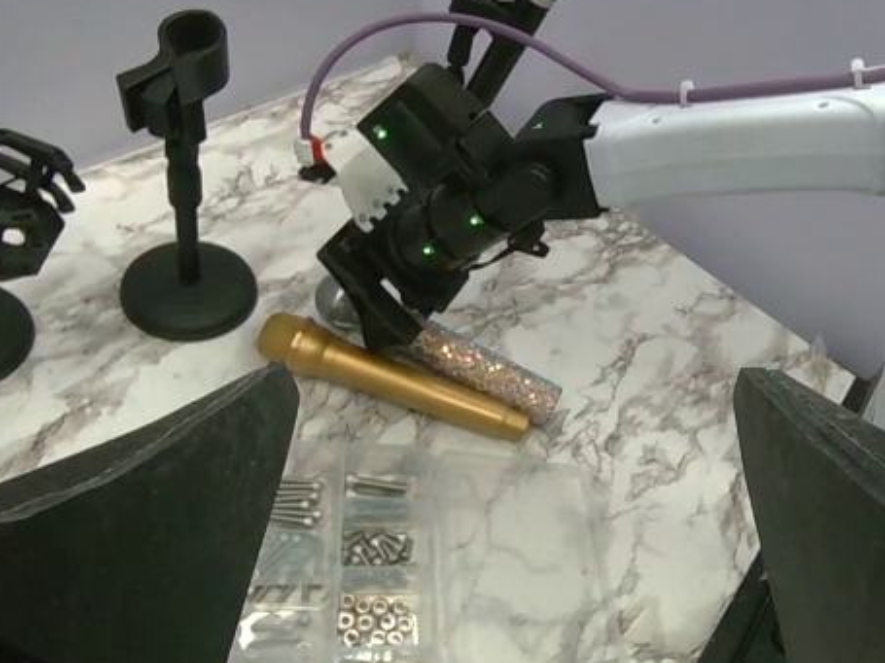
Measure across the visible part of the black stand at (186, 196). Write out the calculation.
True size ≈ 26.2 cm
Edges: (183, 12), (189, 341)
Size in the image = √((189 - 183)² + (341 - 12)²) = 329 px
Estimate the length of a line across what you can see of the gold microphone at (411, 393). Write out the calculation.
True size ≈ 23.0 cm
Edges: (261, 328), (517, 439)
Size in the image = √((517 - 261)² + (439 - 328)²) = 279 px
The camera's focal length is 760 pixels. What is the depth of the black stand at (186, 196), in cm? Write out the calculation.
Depth = focal length · true size / size in the image = 760 · 26.2 / 329 = 60.5 cm
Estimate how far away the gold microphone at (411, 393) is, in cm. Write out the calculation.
Depth = focal length · true size / size in the image = 760 · 23.0 / 279 = 62.7 cm
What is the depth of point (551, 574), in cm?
59.1
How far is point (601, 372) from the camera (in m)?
0.75
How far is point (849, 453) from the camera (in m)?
0.10
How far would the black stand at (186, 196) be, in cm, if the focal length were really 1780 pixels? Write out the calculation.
Depth = focal length · true size / size in the image = 1780 · 26.2 / 329 = 141.8 cm
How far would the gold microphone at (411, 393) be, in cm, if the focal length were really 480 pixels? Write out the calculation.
Depth = focal length · true size / size in the image = 480 · 23.0 / 279 = 39.6 cm
